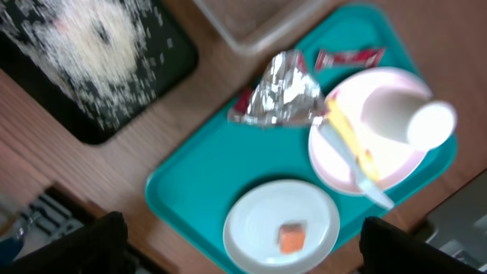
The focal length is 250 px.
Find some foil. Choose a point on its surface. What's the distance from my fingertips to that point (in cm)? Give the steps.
Where the fingertips would meet: at (241, 225), depth ≈ 9.5 cm
Foil: at (284, 103), depth ≈ 31.4 cm
Ahead = object depth - fingertip depth = 31.4 - 9.5 = 21.9 cm
Right of the fingertips ≈ 5.3 cm
Down from the fingertips ≈ -7.8 cm
Total distance = sqrt(ahead^2 + right^2 + down^2) = sqrt(21.9^2 + 5.3^2 + (-7.8)^2) = 23.8 cm
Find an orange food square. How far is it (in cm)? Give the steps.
Pixel: (291, 232)
Edge pixels: (292, 224), (292, 252)
Size in the image = 252 - 224 = 28 px
Real size ≈ 4.2 cm
Distance = focal length * real size / size in the image = 250 * 4.2 / 28 = 37.5 cm
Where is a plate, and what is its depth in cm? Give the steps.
Pixel: (288, 201)
Edge pixels: (224, 226), (339, 226)
Size in the image = 339 - 224 = 115 px
Real size ≈ 18.5 cm
Distance = focal length * real size / size in the image = 250 * 18.5 / 115 = 40.2 cm
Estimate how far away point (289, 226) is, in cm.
40.2
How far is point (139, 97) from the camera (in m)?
0.328
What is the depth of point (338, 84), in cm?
33.9
